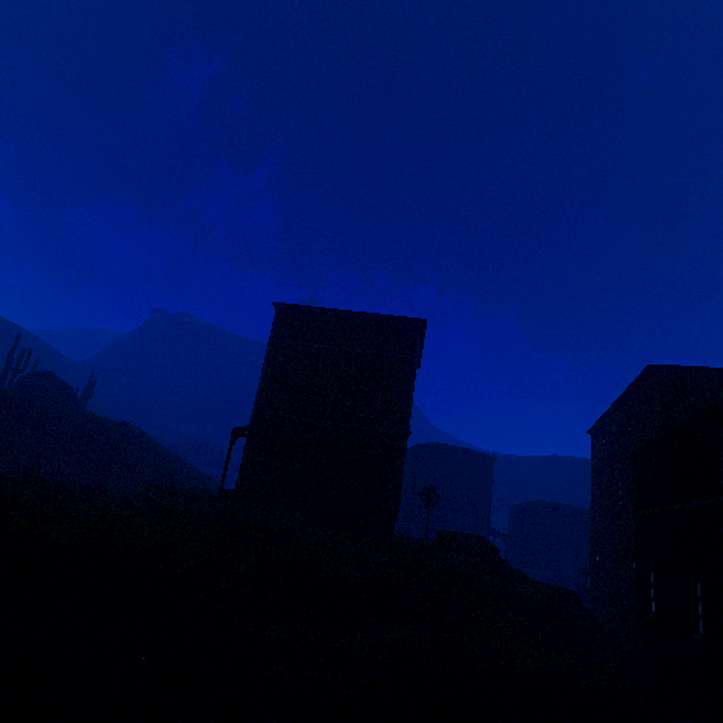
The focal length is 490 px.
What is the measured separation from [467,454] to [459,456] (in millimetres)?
801

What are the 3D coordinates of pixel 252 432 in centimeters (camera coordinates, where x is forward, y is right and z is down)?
(2257, -511, 329)

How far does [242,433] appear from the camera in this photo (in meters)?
22.7

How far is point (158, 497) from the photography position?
19.0 metres

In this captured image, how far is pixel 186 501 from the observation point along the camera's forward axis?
730 inches

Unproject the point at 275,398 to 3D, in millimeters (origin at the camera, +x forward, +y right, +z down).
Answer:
(25277, -4524, 1939)

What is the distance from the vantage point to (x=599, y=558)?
28879 millimetres

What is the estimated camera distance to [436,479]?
5038 centimetres

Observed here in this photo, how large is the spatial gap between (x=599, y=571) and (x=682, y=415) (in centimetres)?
1303

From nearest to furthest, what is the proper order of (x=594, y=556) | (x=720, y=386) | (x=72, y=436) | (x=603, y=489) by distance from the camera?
1. (x=720, y=386)
2. (x=603, y=489)
3. (x=594, y=556)
4. (x=72, y=436)

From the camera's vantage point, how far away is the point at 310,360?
25.8m

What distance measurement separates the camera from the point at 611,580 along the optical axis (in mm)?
25756

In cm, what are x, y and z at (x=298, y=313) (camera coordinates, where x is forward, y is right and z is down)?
(2666, -352, -265)

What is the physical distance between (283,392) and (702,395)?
60.8ft

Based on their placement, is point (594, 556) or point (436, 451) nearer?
point (594, 556)

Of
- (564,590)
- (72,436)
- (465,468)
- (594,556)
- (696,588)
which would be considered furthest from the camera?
(465,468)

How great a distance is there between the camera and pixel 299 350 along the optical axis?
26.0m

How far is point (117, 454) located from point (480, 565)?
27.8 m

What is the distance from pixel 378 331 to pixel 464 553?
454 inches

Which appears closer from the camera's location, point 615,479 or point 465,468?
point 615,479

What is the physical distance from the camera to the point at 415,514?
4917 centimetres

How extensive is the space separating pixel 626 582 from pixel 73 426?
36369 mm
